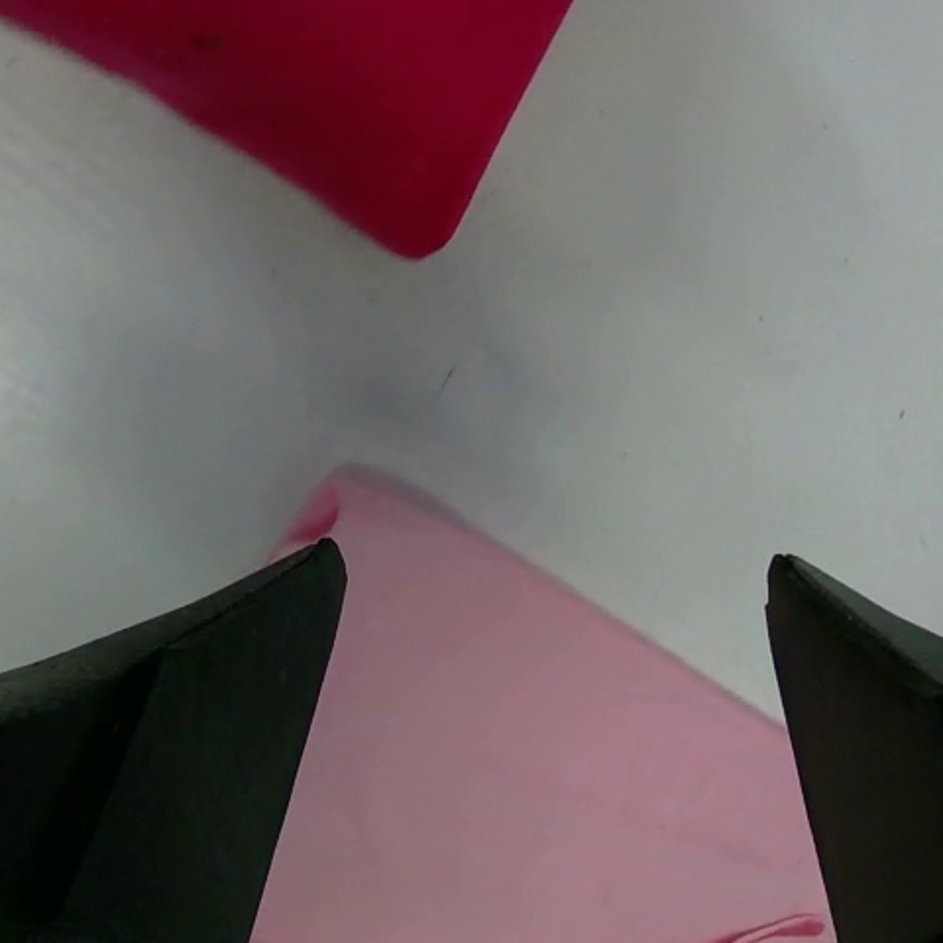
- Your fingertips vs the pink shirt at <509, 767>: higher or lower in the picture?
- Higher.
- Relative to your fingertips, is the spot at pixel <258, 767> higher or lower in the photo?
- Lower.
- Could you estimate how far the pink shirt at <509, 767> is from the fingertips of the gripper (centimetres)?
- Roughly 23 cm.
